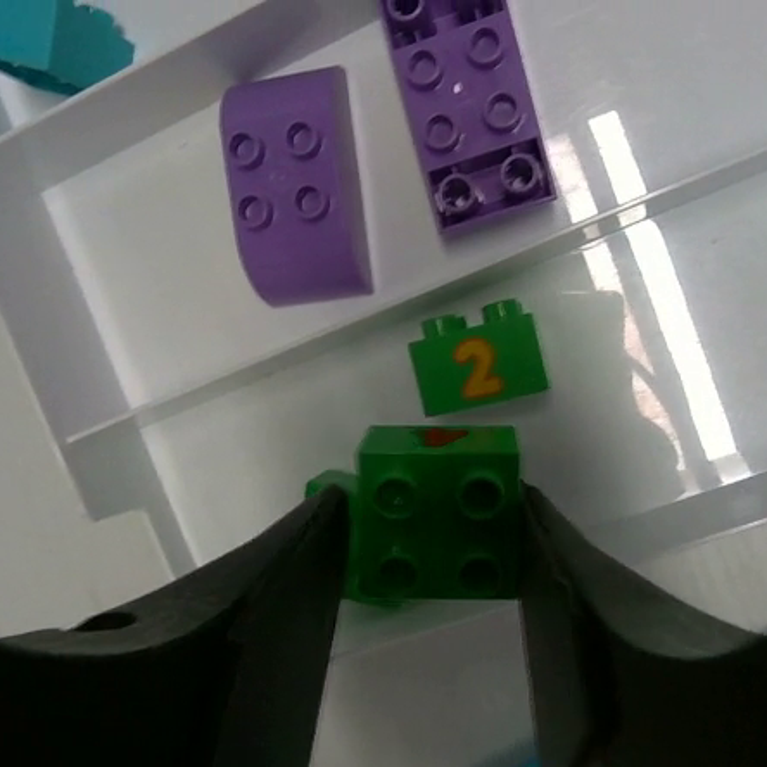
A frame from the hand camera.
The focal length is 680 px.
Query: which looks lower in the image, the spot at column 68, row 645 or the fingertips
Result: The spot at column 68, row 645.
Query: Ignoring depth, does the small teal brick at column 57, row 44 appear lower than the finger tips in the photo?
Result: No.
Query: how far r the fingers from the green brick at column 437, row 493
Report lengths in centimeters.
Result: 1.0 centimeters.
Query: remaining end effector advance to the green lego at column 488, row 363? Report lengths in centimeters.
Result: 3.3 centimeters.
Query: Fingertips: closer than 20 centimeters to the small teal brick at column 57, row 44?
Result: Yes.
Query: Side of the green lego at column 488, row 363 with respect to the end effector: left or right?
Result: Right.
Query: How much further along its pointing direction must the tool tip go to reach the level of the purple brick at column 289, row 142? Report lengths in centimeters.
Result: 8.5 centimeters.
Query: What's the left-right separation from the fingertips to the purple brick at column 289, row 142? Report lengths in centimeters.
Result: Left 3.8 centimeters.
